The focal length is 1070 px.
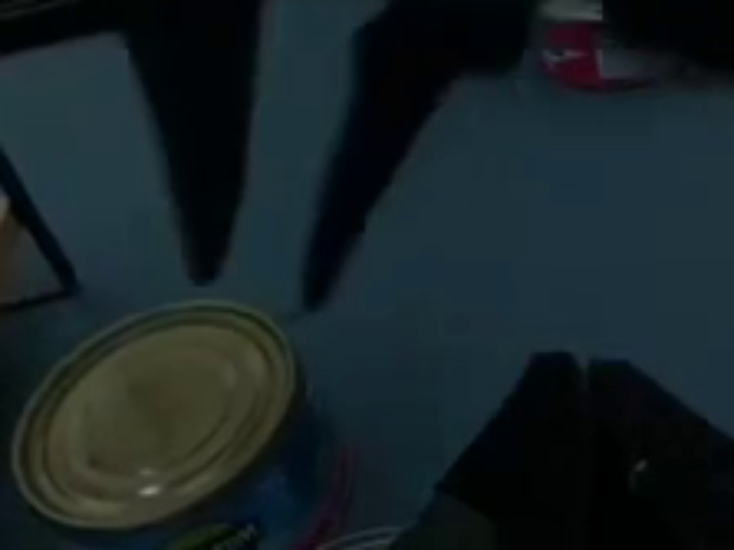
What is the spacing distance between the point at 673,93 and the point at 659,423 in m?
0.35

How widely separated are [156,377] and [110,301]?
130mm

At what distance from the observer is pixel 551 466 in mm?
79

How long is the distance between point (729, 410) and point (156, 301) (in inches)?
8.19

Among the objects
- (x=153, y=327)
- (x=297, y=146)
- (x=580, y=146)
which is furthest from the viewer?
(x=297, y=146)

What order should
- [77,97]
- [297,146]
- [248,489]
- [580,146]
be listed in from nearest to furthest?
[248,489] → [580,146] → [297,146] → [77,97]

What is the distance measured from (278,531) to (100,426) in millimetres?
52

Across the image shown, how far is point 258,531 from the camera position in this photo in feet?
0.88

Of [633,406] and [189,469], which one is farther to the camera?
[189,469]

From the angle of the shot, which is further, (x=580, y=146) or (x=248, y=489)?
(x=580, y=146)

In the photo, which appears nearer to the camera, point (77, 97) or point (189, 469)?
point (189, 469)

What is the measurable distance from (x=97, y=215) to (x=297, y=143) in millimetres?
86

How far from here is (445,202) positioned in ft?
1.30

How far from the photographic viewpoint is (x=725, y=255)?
33.8cm

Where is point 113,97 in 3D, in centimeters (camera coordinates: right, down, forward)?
(-11.8, -8.5, 52.0)

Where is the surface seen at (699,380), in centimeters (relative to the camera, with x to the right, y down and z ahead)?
(9.7, 3.1, 30.4)

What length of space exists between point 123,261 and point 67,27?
21.2cm

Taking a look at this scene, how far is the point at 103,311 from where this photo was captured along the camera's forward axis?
1.320ft

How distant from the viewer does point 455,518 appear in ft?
0.23

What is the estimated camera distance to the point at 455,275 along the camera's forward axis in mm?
366

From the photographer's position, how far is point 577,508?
0.07 meters

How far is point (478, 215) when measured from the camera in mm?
386

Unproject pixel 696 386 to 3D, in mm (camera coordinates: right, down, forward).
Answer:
(96, 33, 303)
